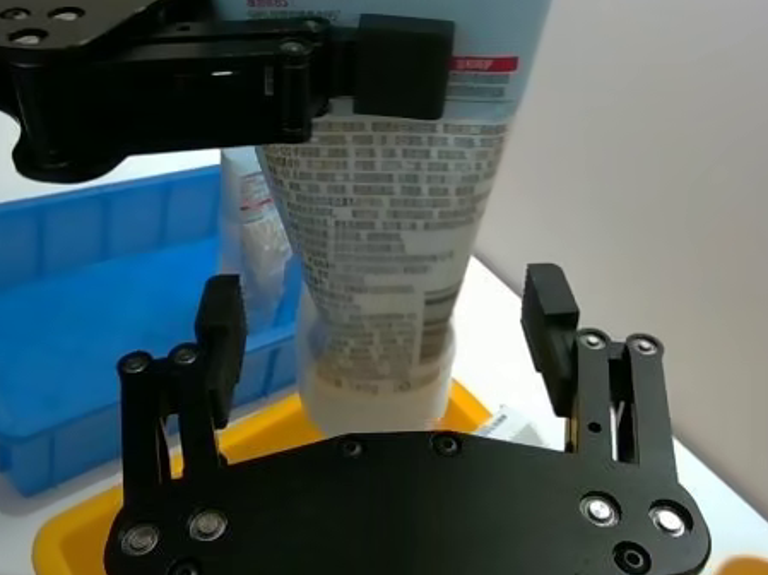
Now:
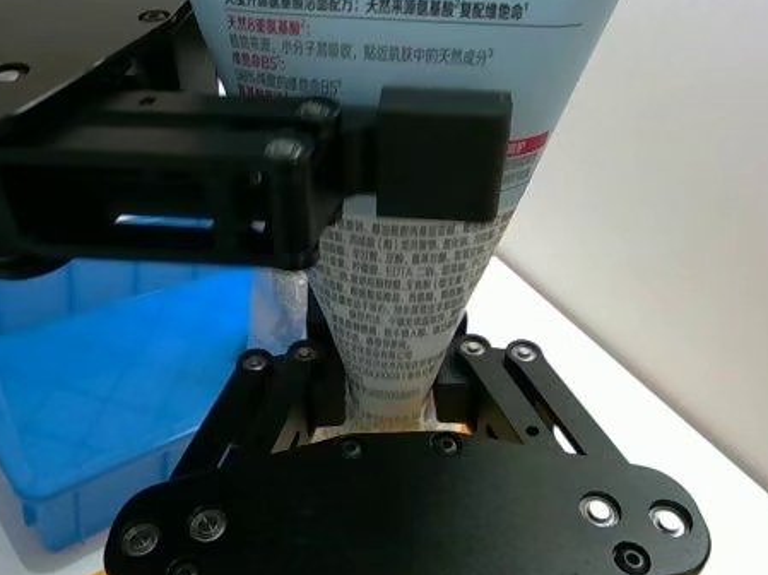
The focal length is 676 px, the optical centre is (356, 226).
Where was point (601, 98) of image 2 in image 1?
[555, 81]
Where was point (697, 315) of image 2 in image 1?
[636, 287]
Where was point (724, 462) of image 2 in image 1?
hidden
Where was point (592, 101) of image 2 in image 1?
[547, 84]
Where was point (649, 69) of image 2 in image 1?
[600, 55]
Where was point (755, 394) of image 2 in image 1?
[686, 360]
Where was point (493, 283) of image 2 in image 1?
hidden
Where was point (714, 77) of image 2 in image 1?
[659, 65]
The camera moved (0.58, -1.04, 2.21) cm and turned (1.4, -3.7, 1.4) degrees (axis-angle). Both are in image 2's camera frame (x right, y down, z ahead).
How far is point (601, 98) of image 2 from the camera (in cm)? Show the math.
In image 1: (555, 81)
Lens distortion: small
Without the rotation = (555, 81) rotated by (-1.4, 3.7, -1.4) degrees = (599, 90)
Parallax in y = 90 - 98 = -8 px, too small to triangulate
Estimated depth ≈ 52.5 cm
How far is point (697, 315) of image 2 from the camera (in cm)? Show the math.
In image 1: (636, 287)
Lens distortion: small
Without the rotation = (636, 287) rotated by (-1.4, 3.7, -1.4) degrees = (691, 298)
Parallax in y = 298 - 315 = -17 px
Pixels from centre = 298 - 226 = 72 px
Depth = (focal length × move down - pixels from centre × move ahead) / parallax = (676 × (-1.04) - 72 × 2.21) / (-17) = (-703.04 - 159.12) / (-17) = -862.16 / (-17) = 50.7 cm
